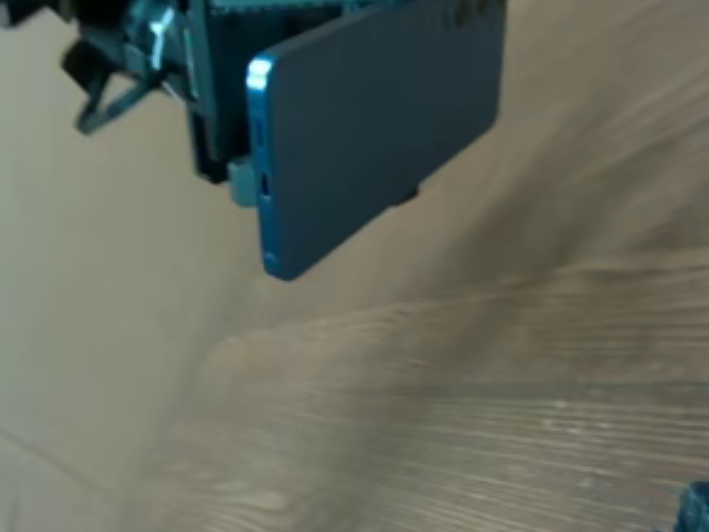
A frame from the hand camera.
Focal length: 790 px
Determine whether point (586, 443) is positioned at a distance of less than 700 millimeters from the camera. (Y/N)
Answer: Y
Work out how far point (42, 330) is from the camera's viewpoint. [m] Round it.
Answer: 0.93 meters
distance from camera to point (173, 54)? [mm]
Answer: 336 millimeters
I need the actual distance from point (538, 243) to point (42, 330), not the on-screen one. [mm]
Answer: 676 millimeters
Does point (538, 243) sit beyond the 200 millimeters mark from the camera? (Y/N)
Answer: Y
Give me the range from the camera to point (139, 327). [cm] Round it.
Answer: 99 centimeters
